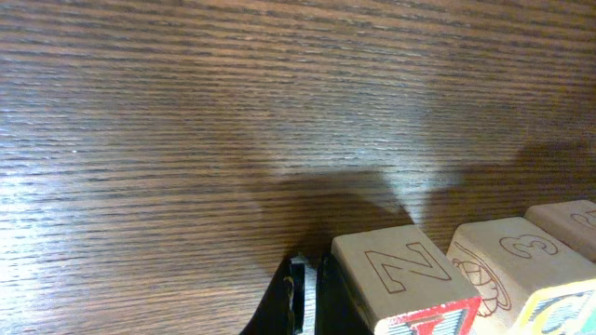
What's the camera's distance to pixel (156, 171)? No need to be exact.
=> 7 centimetres.
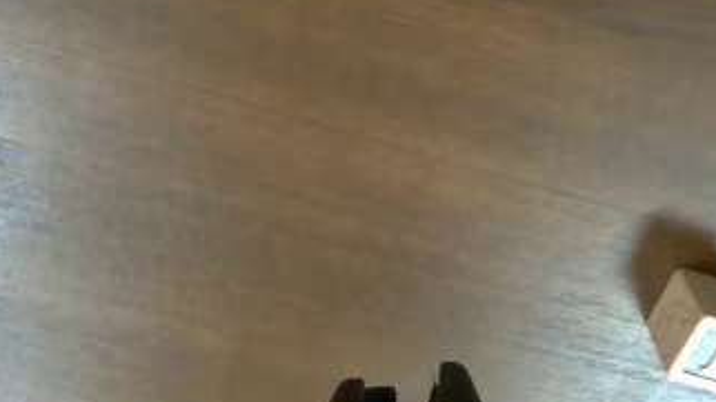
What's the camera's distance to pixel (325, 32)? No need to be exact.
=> 24 centimetres.
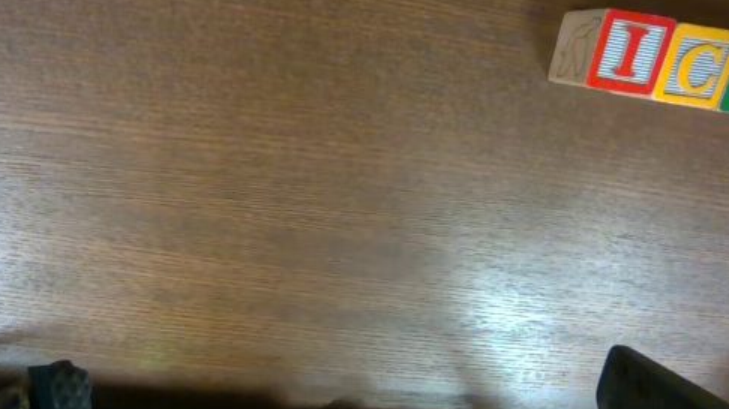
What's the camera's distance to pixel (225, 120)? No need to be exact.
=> 21 centimetres.
